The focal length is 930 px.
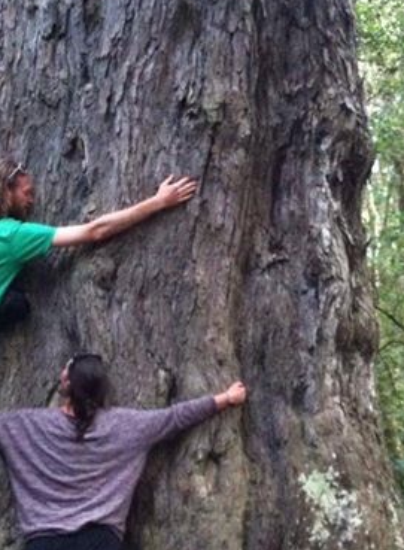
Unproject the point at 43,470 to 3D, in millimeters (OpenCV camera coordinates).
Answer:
(-691, 856, 4011)

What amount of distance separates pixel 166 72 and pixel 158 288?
1.05 m

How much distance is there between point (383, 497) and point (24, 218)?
85.1 inches

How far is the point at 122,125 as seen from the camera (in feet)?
14.6

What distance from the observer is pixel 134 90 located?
4.48m

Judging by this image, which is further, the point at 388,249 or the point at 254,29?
the point at 388,249

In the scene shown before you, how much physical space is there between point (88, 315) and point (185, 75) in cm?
124

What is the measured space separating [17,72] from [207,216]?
1267mm

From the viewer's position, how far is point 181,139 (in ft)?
14.6

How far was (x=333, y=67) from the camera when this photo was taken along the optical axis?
16.0 ft

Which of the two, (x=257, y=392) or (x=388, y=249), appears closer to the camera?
(x=257, y=392)

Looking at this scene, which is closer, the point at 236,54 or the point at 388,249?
the point at 236,54

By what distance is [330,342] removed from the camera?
453 cm

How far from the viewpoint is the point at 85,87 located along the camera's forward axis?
4.55m

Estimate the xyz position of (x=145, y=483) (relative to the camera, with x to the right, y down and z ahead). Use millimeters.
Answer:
(-253, 934, 4125)

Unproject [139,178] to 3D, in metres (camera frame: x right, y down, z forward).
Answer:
(-0.30, -0.46, 4.40)

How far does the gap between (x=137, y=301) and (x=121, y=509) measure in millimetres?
946

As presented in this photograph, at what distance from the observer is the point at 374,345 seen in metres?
4.86

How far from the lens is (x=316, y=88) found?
483 cm

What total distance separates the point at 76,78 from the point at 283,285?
1440mm

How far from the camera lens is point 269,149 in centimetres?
474
